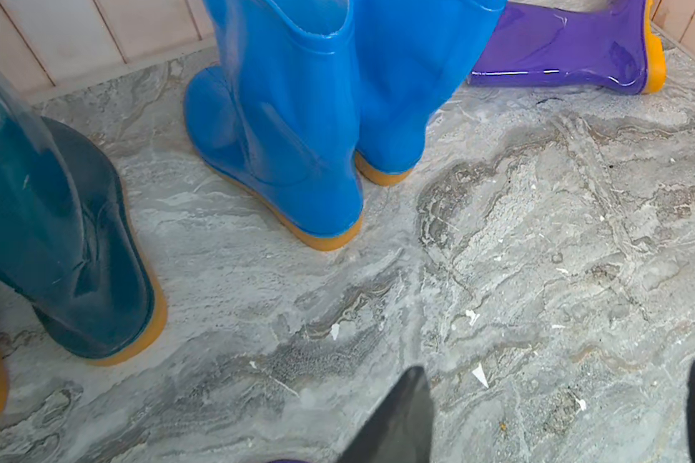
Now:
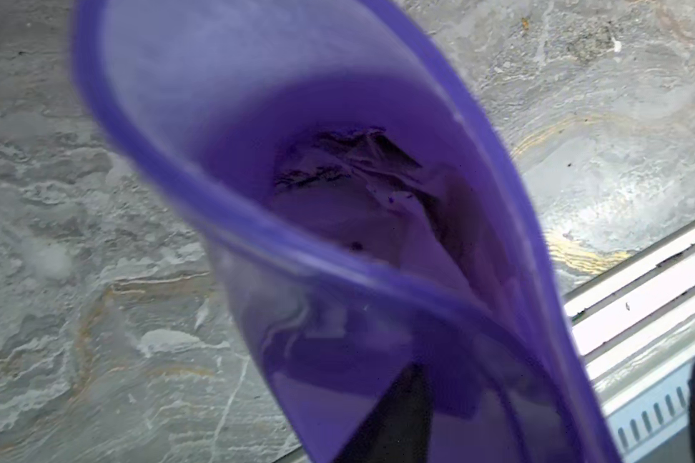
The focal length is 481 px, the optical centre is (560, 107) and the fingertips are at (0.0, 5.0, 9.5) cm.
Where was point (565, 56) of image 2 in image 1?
[544, 437]
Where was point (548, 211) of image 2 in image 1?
out of view
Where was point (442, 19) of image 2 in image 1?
[436, 459]
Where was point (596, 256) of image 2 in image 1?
out of view
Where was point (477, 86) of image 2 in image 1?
out of view
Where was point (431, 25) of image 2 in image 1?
out of view
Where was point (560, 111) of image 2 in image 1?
out of view
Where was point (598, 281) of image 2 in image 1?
out of view
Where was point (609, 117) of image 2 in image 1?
out of view
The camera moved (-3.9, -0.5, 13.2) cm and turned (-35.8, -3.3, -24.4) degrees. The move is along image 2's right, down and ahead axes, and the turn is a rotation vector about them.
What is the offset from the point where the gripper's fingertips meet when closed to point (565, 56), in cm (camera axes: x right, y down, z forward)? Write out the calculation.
Same point in image 1: (544, 437)
Lens distortion: small, but non-square pixels can throw off triangulation
Depth by eye ≈ 34.4 cm
Right of the camera ≈ 0.4 cm
Down from the camera ≈ -3.4 cm
Offset = (right, down, depth) - fingertips = (0.4, -3.4, 34.4) - (0.0, 5.0, 9.5) = (0.4, -8.4, 24.9) cm
Between the fingers? no
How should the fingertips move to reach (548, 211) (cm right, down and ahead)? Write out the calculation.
Same point in image 1: out of view, so can't triangulate
Depth by eye ≈ 34.0 cm
Right of the camera ≈ -0.8 cm
Down from the camera ≈ 6.9 cm
Offset = (right, down, depth) - fingertips = (-0.8, 6.9, 34.0) - (0.0, 5.0, 9.5) = (-0.8, 1.9, 24.5) cm
Between the fingers? no
